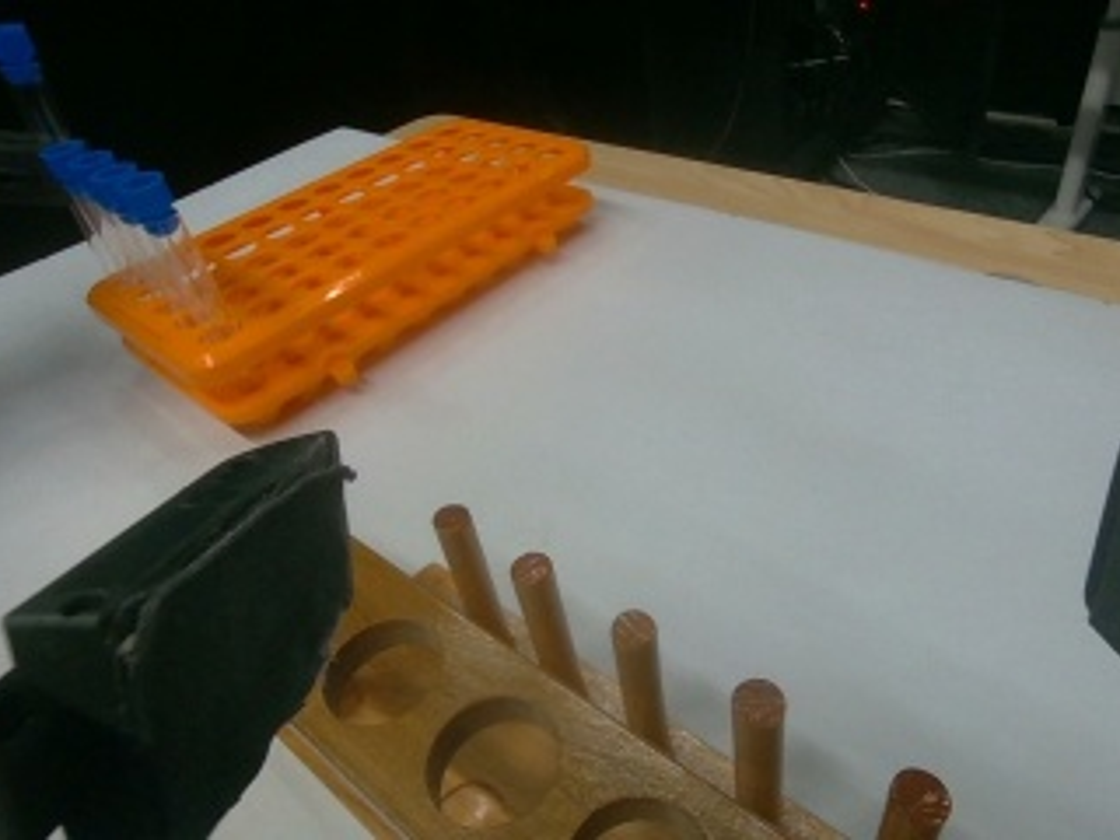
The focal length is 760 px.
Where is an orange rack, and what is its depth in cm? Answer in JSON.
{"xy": [344, 264], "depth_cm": 36.2}
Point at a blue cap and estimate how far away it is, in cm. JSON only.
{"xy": [8, 47], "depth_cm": 29.6}
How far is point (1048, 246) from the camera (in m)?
0.42
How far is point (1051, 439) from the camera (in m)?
0.28
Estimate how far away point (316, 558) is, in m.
0.08
